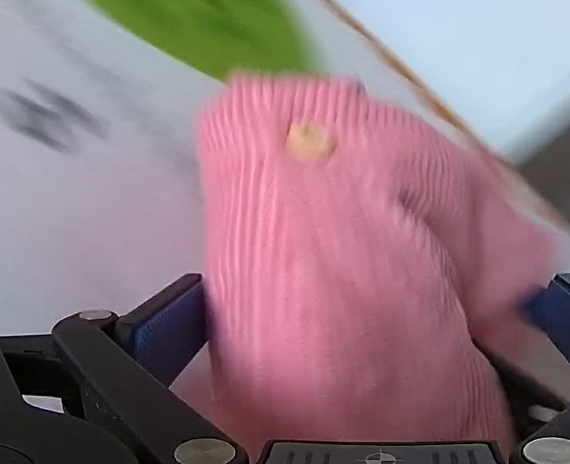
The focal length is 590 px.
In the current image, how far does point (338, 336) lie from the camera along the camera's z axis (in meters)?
0.129

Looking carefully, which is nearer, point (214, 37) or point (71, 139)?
point (71, 139)

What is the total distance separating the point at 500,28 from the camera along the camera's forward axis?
0.750m

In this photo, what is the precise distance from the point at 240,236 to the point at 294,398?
0.041m

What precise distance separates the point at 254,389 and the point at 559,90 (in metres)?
0.705

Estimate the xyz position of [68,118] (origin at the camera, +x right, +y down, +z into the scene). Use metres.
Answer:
(-0.079, -0.038, 0.201)

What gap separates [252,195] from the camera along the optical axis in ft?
0.486

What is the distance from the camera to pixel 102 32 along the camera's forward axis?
23.9cm

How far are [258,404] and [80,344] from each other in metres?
0.051

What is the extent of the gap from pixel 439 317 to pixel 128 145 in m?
0.131

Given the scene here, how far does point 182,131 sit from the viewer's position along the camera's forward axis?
234 millimetres

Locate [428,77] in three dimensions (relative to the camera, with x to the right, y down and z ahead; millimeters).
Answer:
(212, -230, 846)

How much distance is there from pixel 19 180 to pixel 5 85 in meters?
0.043

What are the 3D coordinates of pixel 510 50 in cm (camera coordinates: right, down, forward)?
(30.7, -24.6, 74.2)

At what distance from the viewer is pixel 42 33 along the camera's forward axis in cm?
21.8

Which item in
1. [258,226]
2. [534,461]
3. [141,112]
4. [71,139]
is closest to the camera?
[534,461]

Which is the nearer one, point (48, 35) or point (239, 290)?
point (239, 290)

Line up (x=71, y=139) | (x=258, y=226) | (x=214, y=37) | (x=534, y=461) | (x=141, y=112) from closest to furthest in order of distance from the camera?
(x=534, y=461) → (x=258, y=226) → (x=71, y=139) → (x=141, y=112) → (x=214, y=37)

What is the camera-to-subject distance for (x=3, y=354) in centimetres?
9.3

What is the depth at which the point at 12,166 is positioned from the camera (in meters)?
0.175

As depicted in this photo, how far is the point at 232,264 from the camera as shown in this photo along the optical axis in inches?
5.61

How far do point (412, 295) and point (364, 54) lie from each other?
0.862ft

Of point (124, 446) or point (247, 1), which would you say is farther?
point (247, 1)
